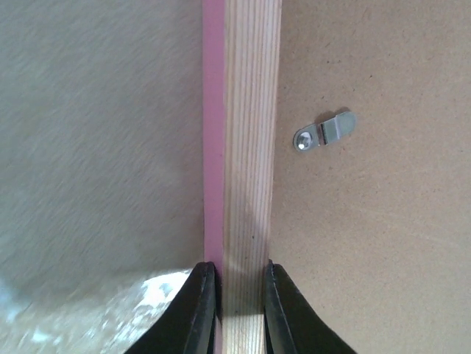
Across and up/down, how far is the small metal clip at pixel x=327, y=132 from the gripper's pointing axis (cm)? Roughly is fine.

Shift 3 cm right and 4 cm up.

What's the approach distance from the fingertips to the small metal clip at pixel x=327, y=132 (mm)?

Approximately 29 mm.

